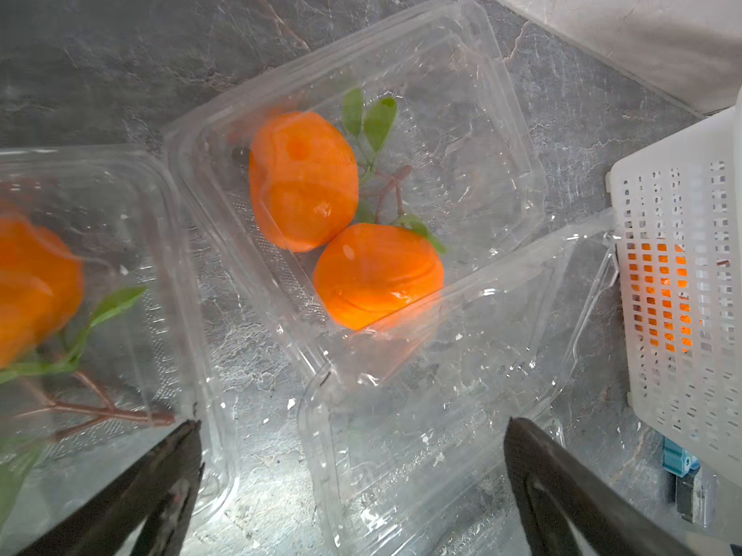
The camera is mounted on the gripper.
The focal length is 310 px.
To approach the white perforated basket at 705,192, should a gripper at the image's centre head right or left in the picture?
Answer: right
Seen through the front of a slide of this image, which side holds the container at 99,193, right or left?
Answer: left
